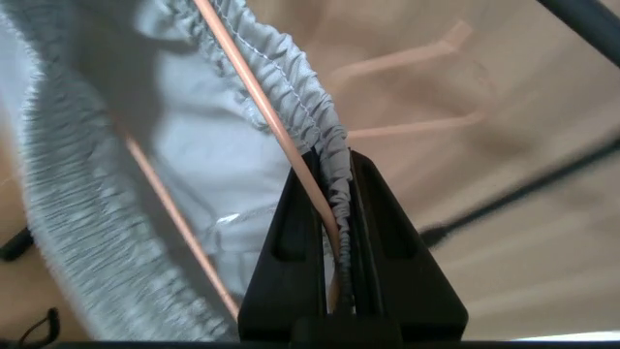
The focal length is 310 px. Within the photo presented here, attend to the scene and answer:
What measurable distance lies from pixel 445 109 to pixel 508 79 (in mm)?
102

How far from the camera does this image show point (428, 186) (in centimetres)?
72.7

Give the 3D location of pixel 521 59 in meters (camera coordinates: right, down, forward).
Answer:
(0.304, -0.164, 0.445)

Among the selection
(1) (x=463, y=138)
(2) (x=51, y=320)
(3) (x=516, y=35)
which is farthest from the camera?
(2) (x=51, y=320)

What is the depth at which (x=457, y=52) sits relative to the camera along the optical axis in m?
0.463

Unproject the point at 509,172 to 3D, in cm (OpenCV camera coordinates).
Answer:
(40.4, -0.4, 63.1)

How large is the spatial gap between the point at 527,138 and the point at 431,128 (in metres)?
0.163

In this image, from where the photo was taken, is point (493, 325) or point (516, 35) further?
point (493, 325)

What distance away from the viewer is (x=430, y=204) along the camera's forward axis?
78.0cm

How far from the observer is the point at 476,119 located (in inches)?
21.55

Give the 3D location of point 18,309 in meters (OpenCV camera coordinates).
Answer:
(-0.748, 0.349, 0.800)

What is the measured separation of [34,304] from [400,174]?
99.5 centimetres

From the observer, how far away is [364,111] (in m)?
0.602

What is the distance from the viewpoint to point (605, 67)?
0.430 metres

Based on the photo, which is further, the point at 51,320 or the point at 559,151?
the point at 51,320

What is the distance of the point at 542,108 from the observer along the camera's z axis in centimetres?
50.0

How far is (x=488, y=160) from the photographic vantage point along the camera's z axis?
2.024ft

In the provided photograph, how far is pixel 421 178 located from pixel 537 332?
1.923 feet

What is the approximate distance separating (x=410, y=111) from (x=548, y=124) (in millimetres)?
225

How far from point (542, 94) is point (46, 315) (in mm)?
1216

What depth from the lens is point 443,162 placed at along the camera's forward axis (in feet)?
2.143

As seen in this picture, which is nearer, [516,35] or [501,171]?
[516,35]

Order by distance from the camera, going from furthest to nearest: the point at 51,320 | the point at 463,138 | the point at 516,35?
the point at 51,320 > the point at 463,138 > the point at 516,35
